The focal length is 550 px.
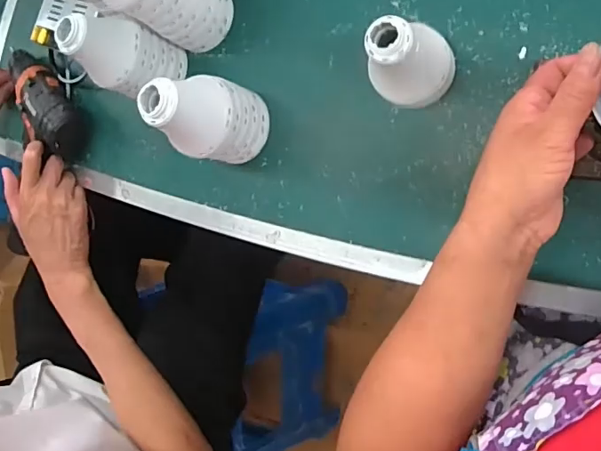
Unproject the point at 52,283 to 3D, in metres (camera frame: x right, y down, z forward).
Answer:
(-0.266, 0.067, 0.531)

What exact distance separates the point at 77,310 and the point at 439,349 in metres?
0.395

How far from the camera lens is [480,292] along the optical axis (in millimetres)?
279

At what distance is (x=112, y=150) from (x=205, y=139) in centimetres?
18.0

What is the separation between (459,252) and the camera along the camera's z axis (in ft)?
0.923

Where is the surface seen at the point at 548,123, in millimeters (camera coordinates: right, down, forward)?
(124, -50, 250)

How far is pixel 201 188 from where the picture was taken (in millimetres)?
498

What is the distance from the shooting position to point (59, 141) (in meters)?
0.530

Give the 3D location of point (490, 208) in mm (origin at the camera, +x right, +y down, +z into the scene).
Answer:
(96, -8, 267)

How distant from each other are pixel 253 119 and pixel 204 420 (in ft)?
1.356

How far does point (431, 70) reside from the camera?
1.246 ft

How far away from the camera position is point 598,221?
0.360 meters

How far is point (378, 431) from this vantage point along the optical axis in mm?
305

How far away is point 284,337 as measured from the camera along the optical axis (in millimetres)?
1046

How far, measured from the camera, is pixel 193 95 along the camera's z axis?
1.329 ft
